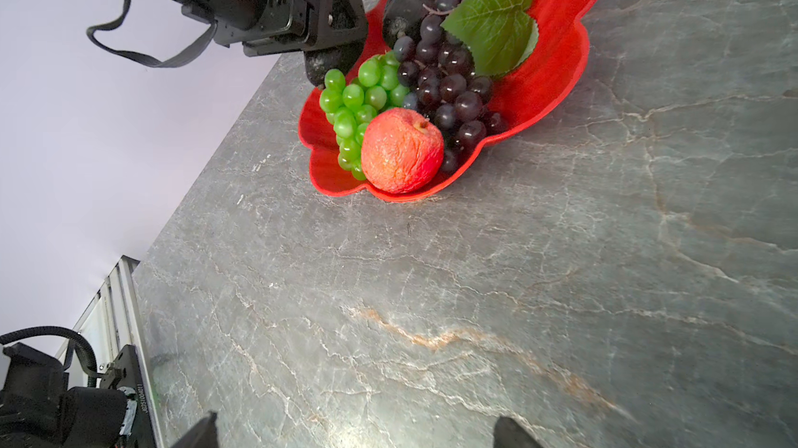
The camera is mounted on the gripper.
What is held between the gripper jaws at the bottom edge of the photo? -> Nothing is visible between those jaws.
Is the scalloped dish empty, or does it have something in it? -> It has fruit in it.
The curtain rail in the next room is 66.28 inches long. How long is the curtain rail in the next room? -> 66.28 inches
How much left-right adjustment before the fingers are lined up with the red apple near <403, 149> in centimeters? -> Right 3.4 cm.
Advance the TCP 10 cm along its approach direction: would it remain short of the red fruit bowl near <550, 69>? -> Yes.
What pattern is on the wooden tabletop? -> It isn't wooden; it's a grey marble-look surface.
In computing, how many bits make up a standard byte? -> Eight bits
